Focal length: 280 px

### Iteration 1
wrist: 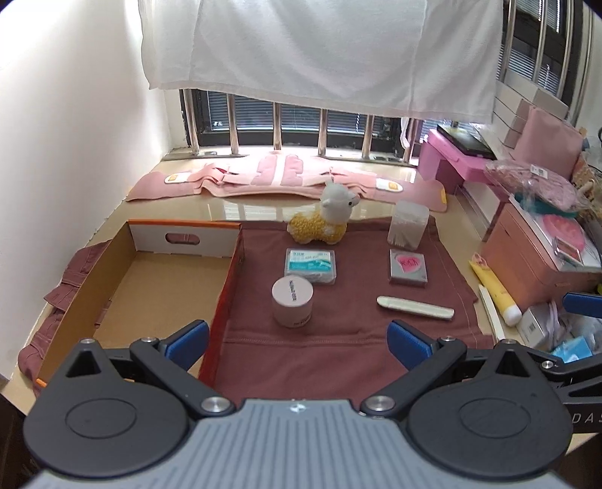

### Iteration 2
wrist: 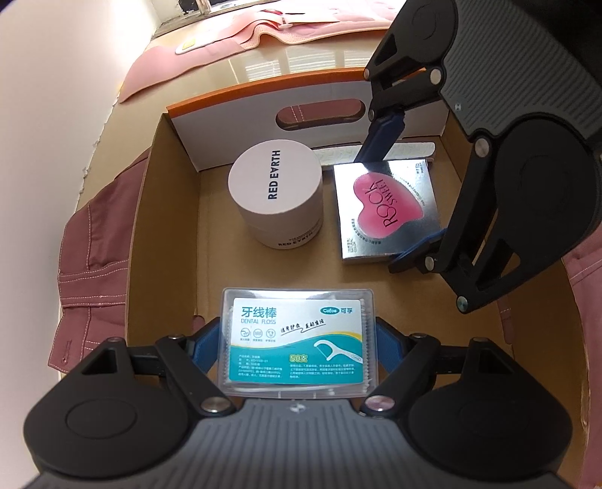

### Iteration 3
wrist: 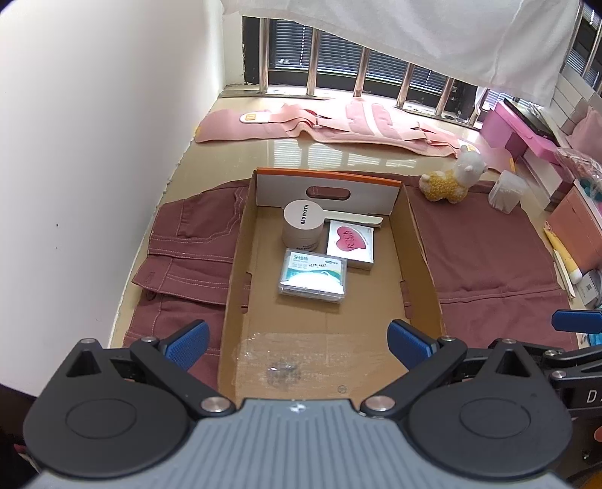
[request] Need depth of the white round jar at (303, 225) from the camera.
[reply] 0.355 meters
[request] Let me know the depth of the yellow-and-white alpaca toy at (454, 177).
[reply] 0.443 meters
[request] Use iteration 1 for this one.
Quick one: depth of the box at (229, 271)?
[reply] 0.373 meters
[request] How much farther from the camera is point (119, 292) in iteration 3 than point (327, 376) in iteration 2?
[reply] 0.208 meters
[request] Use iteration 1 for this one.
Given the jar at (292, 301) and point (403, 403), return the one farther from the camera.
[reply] the jar at (292, 301)
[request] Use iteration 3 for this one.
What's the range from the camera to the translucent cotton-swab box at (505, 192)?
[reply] 0.458 meters
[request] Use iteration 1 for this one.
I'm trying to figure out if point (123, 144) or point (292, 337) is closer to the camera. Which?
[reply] point (292, 337)
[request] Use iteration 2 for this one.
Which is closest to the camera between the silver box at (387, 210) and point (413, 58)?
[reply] point (413, 58)
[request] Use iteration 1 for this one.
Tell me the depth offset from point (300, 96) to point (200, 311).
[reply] -0.236 meters
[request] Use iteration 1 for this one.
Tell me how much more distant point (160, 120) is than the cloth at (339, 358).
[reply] 0.417 meters
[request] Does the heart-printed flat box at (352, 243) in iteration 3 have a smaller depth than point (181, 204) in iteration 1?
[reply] yes
